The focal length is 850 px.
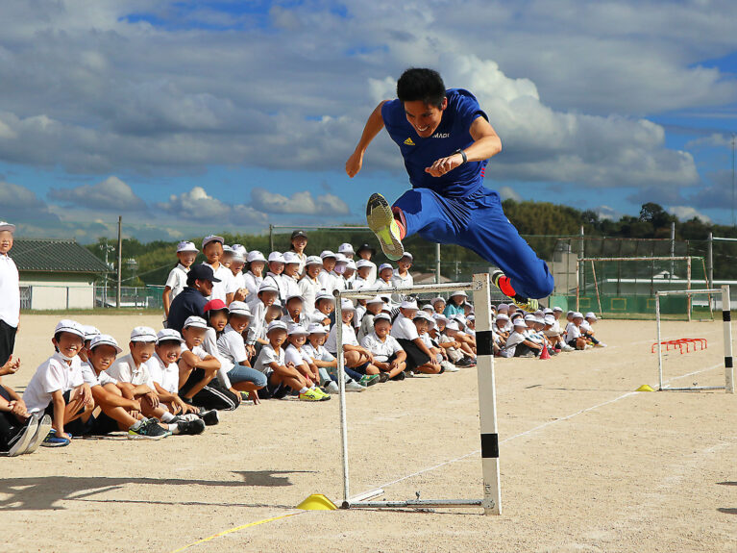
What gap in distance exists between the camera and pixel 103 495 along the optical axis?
5775 millimetres

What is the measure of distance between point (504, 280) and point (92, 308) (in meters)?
39.9

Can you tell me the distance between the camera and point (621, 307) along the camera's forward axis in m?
35.2

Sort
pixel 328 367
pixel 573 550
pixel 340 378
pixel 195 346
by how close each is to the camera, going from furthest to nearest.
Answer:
pixel 328 367 → pixel 195 346 → pixel 340 378 → pixel 573 550

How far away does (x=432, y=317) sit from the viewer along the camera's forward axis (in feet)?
52.3

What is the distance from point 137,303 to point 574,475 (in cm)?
4374

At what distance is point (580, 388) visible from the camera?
12.2 m

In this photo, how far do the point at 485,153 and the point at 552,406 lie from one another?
207 inches

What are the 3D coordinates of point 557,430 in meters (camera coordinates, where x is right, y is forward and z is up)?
(1.87, 8.33, -1.52)

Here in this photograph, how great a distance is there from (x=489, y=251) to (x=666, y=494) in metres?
2.20

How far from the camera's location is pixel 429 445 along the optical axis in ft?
25.1

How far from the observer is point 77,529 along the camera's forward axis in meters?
4.88

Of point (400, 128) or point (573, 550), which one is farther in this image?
point (400, 128)

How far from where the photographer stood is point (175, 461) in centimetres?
707

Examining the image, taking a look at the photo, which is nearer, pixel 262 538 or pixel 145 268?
pixel 262 538

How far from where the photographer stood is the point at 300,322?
12151 millimetres

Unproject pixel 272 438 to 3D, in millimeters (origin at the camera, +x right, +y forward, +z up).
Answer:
(-907, 8113, -1528)

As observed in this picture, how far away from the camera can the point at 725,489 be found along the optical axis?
567cm

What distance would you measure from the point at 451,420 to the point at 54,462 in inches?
159

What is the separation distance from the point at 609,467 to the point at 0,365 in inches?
236

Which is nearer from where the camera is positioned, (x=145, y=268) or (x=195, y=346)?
(x=195, y=346)

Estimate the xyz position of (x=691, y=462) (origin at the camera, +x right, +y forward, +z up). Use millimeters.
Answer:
(2568, 6667, -1476)

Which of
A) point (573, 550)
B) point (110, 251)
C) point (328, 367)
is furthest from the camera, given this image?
point (110, 251)
